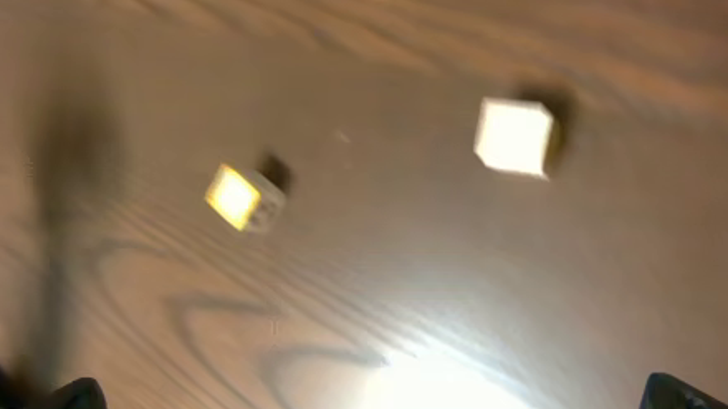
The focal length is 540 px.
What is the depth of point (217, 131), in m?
0.41
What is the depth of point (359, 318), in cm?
34.4
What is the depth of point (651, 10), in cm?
26.9
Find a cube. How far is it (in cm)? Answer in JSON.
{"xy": [247, 201], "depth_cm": 35.0}
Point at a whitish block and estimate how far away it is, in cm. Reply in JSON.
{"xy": [517, 121], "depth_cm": 27.1}
